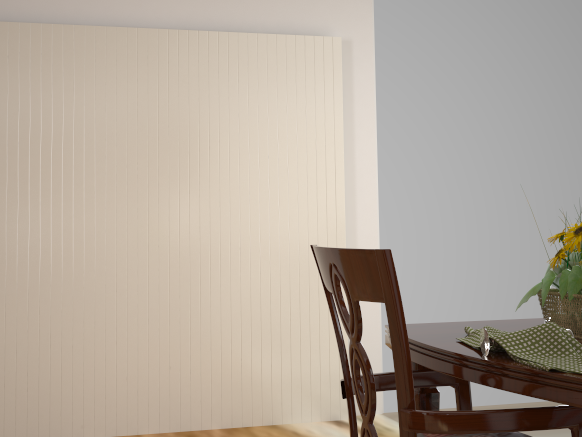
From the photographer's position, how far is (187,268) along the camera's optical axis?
4.30 m

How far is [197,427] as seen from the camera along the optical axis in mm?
4316

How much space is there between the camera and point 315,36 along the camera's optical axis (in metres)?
4.52

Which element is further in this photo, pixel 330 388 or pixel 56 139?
pixel 330 388

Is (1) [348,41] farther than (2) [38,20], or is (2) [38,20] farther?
(1) [348,41]

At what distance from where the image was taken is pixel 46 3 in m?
4.17

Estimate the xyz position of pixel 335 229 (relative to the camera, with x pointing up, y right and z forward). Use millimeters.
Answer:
(-53, 225, 4545)

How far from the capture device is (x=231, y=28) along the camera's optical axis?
4.46 m

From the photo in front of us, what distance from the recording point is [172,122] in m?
4.29

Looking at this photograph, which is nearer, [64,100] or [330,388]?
[64,100]

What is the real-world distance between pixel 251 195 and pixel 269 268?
14.7 inches

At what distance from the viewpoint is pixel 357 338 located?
5.06ft

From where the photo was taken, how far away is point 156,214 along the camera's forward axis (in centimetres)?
426

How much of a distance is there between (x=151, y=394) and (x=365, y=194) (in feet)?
4.88

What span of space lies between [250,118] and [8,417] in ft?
5.95

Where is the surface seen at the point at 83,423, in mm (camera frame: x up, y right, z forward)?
(-950, -966, 4147)

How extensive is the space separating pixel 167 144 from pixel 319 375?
1.38 metres

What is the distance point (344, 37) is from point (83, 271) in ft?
5.96

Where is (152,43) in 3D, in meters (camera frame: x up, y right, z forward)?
(0.86, -0.68, 4.26)

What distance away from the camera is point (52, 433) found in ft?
13.5

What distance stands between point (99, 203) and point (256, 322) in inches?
38.2
